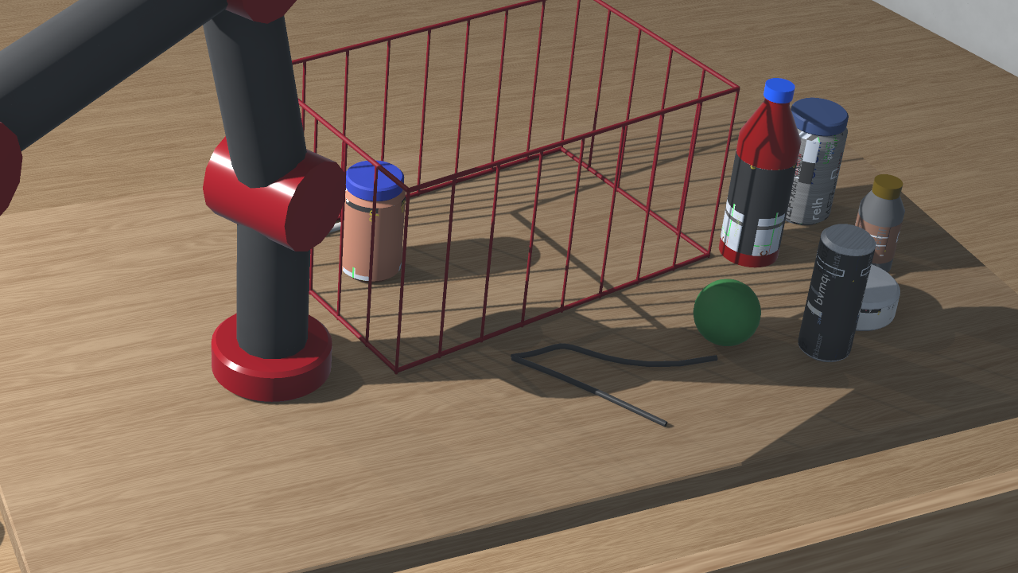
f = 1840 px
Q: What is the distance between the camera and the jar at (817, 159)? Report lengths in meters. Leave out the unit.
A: 1.98
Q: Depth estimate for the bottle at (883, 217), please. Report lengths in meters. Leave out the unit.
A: 1.92
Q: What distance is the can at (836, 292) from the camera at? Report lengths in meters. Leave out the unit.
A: 1.77
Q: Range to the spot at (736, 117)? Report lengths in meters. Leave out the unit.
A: 2.22
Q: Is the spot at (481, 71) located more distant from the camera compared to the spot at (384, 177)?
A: yes
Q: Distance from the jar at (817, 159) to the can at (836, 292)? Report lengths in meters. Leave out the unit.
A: 0.25
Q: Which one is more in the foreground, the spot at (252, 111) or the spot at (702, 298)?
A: spot at (252, 111)
